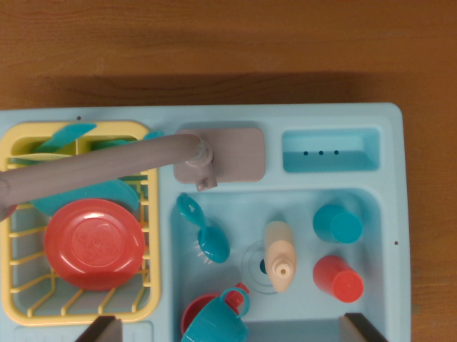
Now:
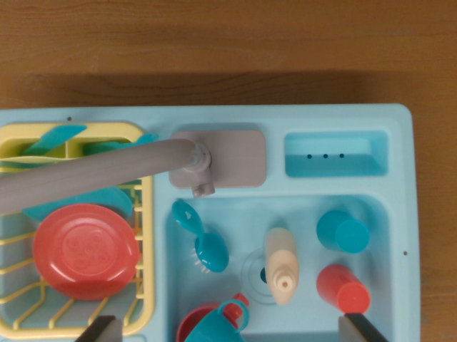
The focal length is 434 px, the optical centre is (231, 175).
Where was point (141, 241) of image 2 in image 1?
[147, 233]
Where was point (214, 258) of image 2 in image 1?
[216, 249]
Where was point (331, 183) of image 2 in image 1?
[326, 177]
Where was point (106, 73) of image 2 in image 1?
[112, 75]
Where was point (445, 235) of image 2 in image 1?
[436, 228]
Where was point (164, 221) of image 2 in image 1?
[169, 214]
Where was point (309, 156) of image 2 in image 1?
[305, 153]
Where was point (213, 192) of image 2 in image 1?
[215, 185]
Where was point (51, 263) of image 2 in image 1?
[61, 256]
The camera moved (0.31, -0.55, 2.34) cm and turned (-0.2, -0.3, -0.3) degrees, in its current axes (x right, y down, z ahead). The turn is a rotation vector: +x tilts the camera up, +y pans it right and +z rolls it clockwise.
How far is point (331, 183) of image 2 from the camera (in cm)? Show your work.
Same point in image 1: (326, 177)
Lens distortion: small
With the camera's turn undone = (326, 177) rotated by (0.2, 0.3, 0.3) degrees = (328, 176)
Shift in y = 176 - 183 = -7 px, too small to triangulate
Depth by eye ≈ 38.9 cm
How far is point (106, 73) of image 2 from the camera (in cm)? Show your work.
Same point in image 1: (112, 75)
Lens distortion: small
With the camera's turn undone = (112, 75) rotated by (0.2, 0.3, 0.3) degrees = (115, 73)
Shift in x = 115 - 106 = 9 px, too small to triangulate
Depth by eye ≈ 48.2 cm
